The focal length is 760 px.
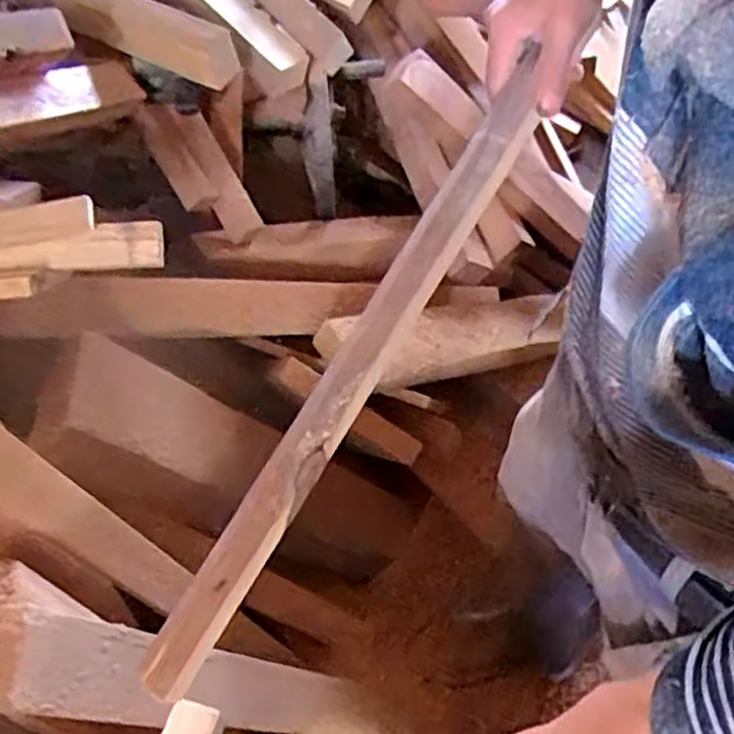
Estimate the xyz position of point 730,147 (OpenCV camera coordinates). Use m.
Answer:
(0.114, -0.069, 0.238)

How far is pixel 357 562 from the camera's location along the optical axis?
1231 millimetres

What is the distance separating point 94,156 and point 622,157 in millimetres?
820

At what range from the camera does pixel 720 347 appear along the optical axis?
270 millimetres

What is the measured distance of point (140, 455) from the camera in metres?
0.840

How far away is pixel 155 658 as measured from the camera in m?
0.496

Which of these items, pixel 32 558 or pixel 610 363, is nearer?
pixel 610 363

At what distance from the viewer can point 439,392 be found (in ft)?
3.696

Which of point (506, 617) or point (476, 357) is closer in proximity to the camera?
point (476, 357)

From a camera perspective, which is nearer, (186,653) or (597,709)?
(597,709)

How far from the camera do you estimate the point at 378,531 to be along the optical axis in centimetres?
125.6

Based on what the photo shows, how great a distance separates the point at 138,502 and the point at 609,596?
50.4 cm

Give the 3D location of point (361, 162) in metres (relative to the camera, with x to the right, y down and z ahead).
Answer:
(-0.010, -0.358, 1.322)

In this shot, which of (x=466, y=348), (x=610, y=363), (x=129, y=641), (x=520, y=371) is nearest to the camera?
(x=610, y=363)

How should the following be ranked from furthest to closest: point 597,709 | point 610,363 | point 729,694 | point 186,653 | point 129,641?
point 129,641, point 186,653, point 610,363, point 597,709, point 729,694

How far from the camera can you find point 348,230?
103.9 centimetres

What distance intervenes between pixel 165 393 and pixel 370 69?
584 millimetres

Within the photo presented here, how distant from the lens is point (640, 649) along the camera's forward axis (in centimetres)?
52.8

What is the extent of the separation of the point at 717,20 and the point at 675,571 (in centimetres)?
35.4

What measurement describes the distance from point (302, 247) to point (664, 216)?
2.389 ft

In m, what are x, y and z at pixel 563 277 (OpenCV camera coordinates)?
(0.326, -0.149, 1.257)

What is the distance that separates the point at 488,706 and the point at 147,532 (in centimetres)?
62.8

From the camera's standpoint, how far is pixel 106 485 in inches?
31.16
